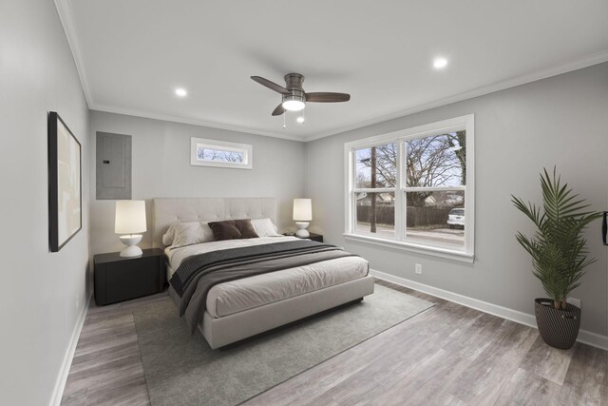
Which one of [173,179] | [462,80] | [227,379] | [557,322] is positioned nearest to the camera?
[227,379]

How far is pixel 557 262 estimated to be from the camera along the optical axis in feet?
7.68

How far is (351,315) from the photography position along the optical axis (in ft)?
10.0

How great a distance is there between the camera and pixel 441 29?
2057 mm

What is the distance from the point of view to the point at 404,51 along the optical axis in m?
2.37

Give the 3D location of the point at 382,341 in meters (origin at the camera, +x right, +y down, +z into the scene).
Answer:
(0.72, 1.27, 2.52)

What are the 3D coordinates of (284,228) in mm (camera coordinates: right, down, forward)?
(-395, 520, 5559)

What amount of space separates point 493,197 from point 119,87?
4.42 metres

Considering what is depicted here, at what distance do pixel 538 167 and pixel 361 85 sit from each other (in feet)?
6.54

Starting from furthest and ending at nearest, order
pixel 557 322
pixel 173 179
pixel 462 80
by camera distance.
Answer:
1. pixel 173 179
2. pixel 462 80
3. pixel 557 322

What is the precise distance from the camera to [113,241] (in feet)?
12.5

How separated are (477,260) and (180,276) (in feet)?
11.1

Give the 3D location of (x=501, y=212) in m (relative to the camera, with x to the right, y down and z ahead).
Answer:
(2.18, 0.11, 3.04)

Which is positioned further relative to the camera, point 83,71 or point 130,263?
point 130,263

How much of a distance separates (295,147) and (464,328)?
4182mm

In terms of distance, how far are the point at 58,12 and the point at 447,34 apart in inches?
108

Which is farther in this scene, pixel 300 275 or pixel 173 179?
pixel 173 179

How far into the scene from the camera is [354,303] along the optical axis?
10.9 feet

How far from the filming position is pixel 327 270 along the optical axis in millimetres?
2979

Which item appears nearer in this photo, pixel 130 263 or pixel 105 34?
pixel 105 34

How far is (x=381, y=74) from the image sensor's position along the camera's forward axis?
9.18ft

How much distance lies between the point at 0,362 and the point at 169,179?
3.60 m

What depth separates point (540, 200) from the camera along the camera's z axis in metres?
2.75
